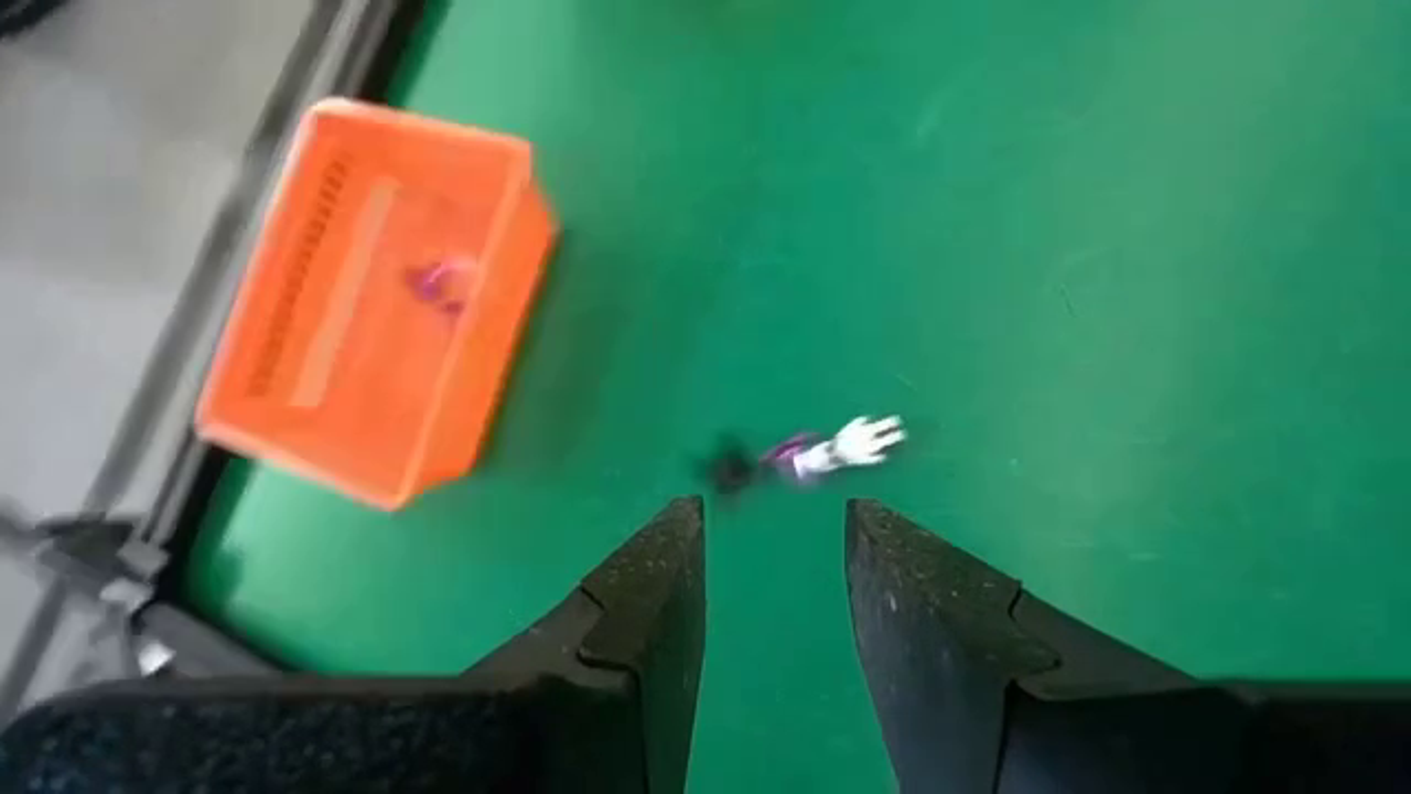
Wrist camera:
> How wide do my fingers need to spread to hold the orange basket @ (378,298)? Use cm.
11.7 cm.
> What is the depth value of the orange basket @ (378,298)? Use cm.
34.9 cm.
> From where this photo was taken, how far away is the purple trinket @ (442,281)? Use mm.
342 mm.
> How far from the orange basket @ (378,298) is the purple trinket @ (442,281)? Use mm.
36 mm.
